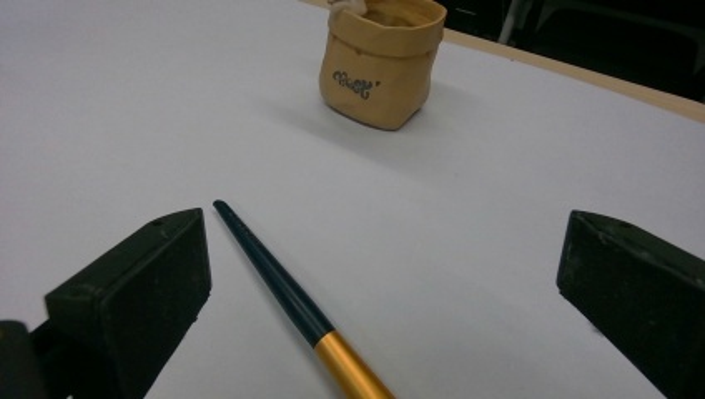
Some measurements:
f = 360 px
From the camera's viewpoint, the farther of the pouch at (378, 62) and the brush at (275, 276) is the pouch.
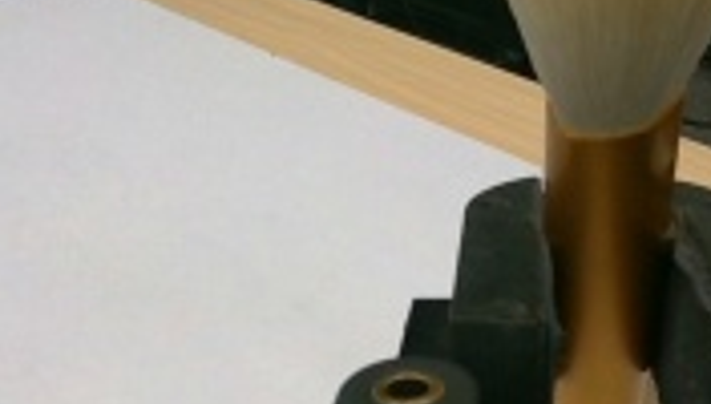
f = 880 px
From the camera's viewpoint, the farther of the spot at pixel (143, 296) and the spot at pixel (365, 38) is the spot at pixel (365, 38).
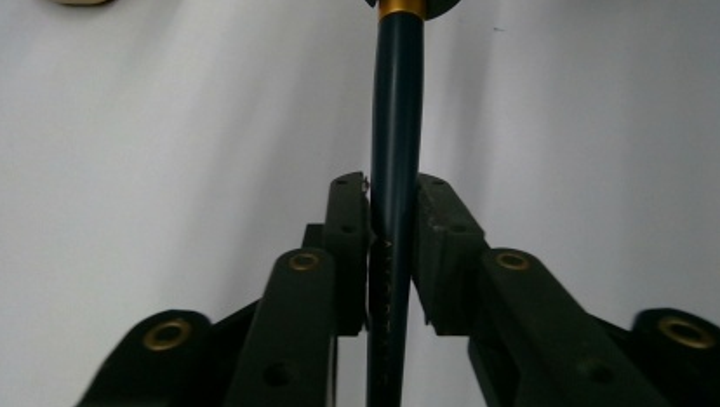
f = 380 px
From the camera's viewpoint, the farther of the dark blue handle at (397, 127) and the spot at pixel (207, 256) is the spot at pixel (207, 256).
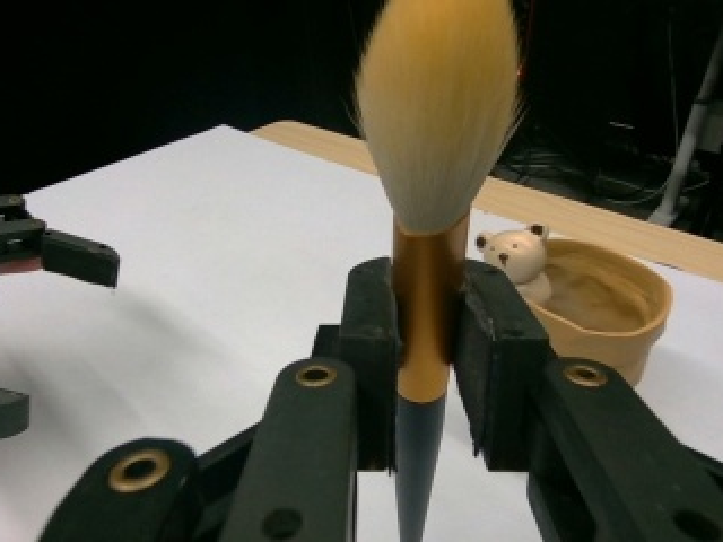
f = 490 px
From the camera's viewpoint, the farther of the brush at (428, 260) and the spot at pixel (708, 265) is the spot at pixel (708, 265).
